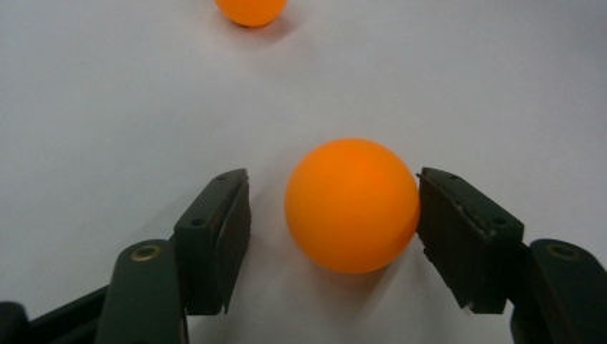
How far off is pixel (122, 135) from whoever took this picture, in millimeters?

approximately 122 millimeters

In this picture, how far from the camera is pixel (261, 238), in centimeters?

approximately 10.9 centimeters

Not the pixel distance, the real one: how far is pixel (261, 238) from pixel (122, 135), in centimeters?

approximately 7.0 centimeters

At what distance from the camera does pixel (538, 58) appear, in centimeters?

approximately 18.5 centimeters

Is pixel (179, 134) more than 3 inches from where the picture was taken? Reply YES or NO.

YES

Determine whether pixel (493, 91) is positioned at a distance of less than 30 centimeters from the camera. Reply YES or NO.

YES

